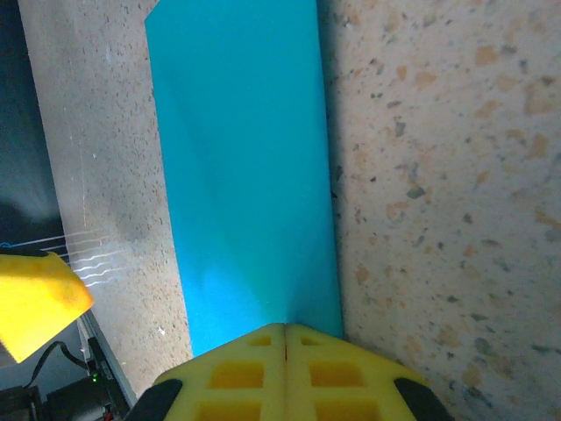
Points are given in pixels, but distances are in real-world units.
Input: The spot at 281,269 from the spot at 345,373, distance?
Output: 3.1 centimeters
Input: Which is closest to the camera between the spot at 281,269 and the spot at 410,294?
Output: The spot at 410,294
Input: Depth reading at the spot at 415,327?
Output: 6.6 centimeters
